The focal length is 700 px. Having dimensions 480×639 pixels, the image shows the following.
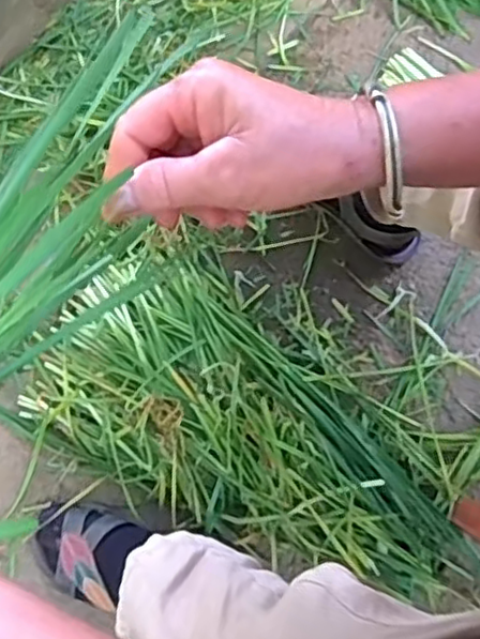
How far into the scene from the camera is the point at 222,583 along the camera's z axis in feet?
1.51

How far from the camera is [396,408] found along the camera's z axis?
0.79 m

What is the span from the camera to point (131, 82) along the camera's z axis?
0.81m

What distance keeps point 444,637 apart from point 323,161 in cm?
25.8

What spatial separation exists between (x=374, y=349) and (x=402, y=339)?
0.109ft

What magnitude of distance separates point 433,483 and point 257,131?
0.58 m

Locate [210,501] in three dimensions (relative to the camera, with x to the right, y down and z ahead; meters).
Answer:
(-0.030, 0.180, 0.749)

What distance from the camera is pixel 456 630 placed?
39.2cm

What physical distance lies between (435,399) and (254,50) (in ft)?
1.51

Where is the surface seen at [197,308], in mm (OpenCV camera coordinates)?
(-45, -16, 765)

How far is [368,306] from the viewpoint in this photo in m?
0.80

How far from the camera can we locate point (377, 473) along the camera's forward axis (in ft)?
2.49

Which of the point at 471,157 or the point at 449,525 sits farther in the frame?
the point at 449,525

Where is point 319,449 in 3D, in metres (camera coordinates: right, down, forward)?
(0.082, 0.127, 0.741)

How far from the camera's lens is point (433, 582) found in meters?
0.76

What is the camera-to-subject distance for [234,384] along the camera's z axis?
2.396 ft

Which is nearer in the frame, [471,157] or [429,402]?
[471,157]

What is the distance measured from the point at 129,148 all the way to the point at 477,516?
21.54 inches

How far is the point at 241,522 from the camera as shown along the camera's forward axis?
2.459ft

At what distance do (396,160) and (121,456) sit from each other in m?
0.55
